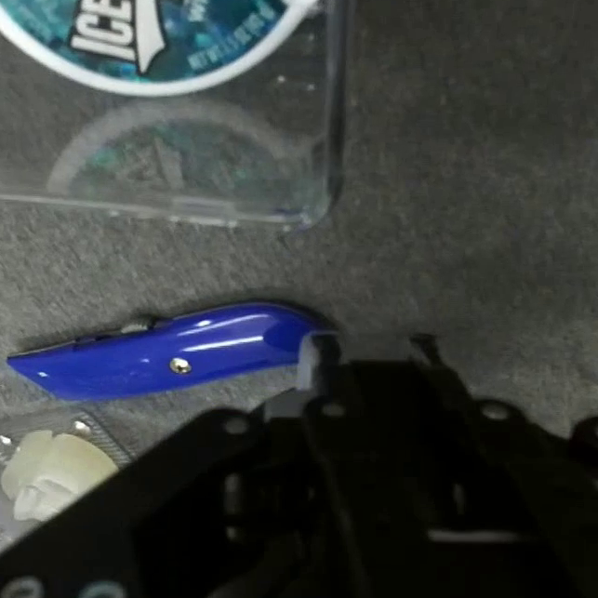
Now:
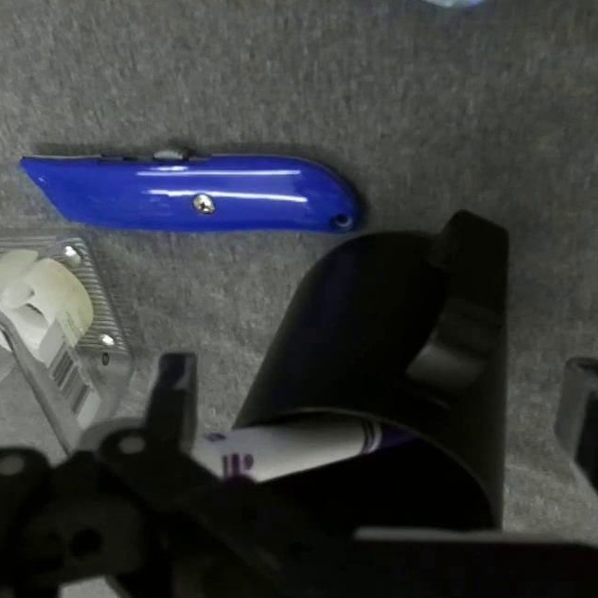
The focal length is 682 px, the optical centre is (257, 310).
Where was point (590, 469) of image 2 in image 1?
on the gripper
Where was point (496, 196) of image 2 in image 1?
[460, 290]
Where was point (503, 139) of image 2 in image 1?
[446, 239]
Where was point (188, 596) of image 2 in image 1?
on the gripper
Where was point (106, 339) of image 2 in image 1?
hidden
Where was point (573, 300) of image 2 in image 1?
[577, 366]
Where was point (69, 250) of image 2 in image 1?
[78, 424]
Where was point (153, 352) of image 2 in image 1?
hidden
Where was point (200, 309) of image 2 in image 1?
hidden
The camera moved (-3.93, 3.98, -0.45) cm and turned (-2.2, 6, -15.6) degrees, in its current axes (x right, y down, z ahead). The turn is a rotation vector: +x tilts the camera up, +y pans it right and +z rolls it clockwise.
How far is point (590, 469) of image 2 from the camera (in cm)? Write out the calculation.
In image 1: it moves with the camera, so can't triangulate
Depth ≈ 14.8 cm
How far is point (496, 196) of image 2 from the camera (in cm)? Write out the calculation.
In image 1: (460, 290)
Lens distortion: small
Without the rotation = (460, 290) rotated by (2.2, -6, 15.6) degrees = (387, 309)
Disparity in y = 309 - 196 = 113 px
Pixels from centre = 309 - 310 = -1 px
Depth = (focal length · move down - pixels from centre · move ahead) / disparity = (682 · 3.98 - (-1) · (-0.45)) / 113 = (2714.36 - 0.45) / 113 = 2713.91 / 113 = 24.0 cm
